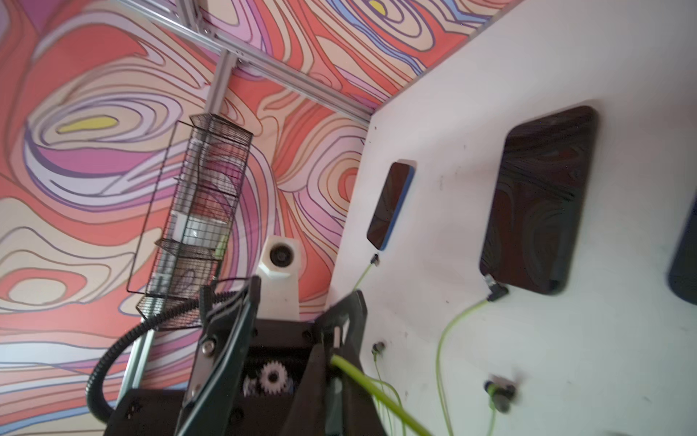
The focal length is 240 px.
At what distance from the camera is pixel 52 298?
483 mm

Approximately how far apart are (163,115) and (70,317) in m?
0.431

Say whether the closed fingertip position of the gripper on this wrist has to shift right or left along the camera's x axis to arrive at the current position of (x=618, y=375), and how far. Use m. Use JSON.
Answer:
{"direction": "right", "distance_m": 0.178}

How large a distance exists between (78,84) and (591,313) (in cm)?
84.5

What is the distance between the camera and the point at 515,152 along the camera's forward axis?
248mm

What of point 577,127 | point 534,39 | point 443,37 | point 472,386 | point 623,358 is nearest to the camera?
point 623,358

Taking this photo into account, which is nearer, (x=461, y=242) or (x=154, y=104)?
(x=461, y=242)

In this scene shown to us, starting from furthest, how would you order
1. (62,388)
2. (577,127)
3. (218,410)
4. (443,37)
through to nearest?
(62,388) > (443,37) > (577,127) > (218,410)

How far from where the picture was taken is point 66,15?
1.619 feet

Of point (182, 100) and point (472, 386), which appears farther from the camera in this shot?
point (182, 100)

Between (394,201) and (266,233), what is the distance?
350 millimetres

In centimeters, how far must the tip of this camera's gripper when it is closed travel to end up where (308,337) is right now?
10.0

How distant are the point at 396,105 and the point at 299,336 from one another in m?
0.503

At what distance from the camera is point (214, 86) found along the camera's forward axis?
558mm

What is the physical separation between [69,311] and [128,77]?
18.52 inches

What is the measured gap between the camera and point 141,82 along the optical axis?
0.534m

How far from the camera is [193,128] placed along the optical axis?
541 millimetres

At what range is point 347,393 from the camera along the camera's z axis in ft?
0.224

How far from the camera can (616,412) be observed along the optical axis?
0.499 ft

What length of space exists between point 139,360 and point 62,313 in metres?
0.172

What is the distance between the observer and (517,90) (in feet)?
0.897

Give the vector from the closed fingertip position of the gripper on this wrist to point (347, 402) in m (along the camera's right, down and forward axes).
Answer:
(0.002, -0.004, -0.030)

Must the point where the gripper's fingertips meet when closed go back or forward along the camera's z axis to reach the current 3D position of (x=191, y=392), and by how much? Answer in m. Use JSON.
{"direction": "forward", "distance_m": 0.034}

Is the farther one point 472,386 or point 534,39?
point 534,39

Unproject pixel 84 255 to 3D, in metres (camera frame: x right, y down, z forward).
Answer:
(-0.517, 0.072, 0.500)

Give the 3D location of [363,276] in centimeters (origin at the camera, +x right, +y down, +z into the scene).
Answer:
(5.2, 10.8, 48.1)

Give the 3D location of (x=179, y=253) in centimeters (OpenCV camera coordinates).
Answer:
(-28.3, 6.0, 43.9)
